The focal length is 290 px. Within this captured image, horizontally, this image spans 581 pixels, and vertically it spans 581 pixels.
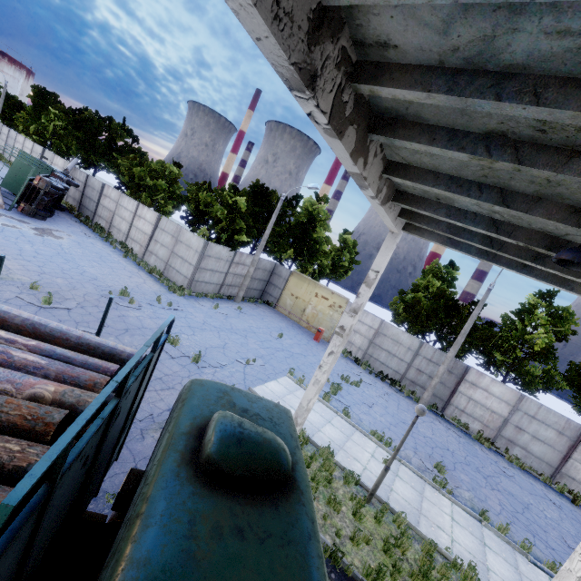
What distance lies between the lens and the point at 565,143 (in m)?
3.29

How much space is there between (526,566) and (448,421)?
968cm

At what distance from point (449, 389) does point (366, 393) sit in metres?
6.42

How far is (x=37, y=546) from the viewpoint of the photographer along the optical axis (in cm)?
226

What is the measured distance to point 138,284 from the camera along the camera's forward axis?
56.1 ft

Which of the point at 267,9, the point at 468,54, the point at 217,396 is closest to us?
the point at 267,9

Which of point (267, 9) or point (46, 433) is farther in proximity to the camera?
point (46, 433)

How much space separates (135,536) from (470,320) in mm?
20006

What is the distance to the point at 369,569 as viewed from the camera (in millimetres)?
6492

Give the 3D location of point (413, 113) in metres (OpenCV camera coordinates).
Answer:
(1.71, -2.45, 4.04)

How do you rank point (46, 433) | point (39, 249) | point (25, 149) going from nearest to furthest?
point (46, 433) < point (39, 249) < point (25, 149)

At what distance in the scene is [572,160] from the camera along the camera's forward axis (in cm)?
330

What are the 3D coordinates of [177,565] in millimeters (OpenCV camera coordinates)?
(-790, 1918, 2029)

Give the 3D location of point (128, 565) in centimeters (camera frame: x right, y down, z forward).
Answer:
(-109, 185, 195)

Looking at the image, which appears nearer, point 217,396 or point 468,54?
point 468,54

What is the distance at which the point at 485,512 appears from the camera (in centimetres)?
1048

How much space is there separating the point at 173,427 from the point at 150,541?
1.25m

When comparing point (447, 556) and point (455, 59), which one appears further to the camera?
point (447, 556)

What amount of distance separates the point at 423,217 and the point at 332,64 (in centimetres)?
501

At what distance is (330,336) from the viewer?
23.4 meters

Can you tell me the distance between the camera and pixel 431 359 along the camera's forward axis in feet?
64.3

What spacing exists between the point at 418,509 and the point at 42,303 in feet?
49.3

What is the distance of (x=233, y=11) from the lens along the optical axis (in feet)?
8.02
